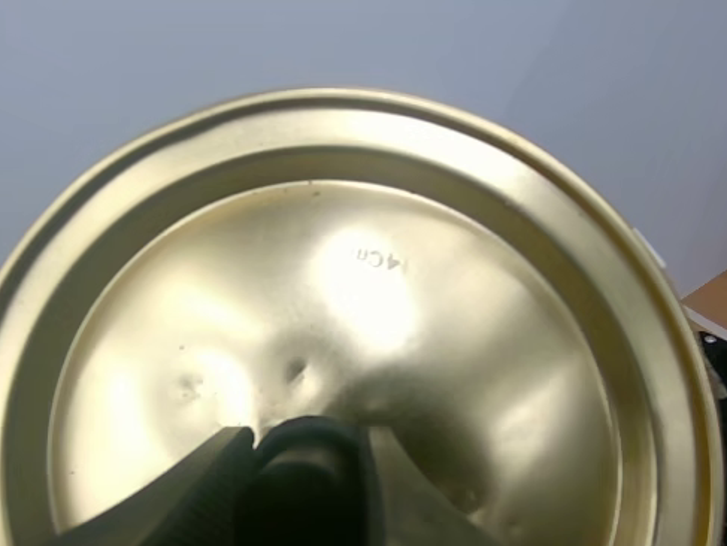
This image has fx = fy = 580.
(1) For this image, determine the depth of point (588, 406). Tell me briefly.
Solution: I'd say 134 millimetres.
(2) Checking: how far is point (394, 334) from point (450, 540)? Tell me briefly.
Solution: About 72 millimetres.
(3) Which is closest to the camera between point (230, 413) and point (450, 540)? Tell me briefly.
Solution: Looks like point (450, 540).
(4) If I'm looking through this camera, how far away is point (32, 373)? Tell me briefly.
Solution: It's roughly 141 millimetres from the lens.
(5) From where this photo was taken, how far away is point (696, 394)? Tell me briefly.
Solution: About 122 millimetres.
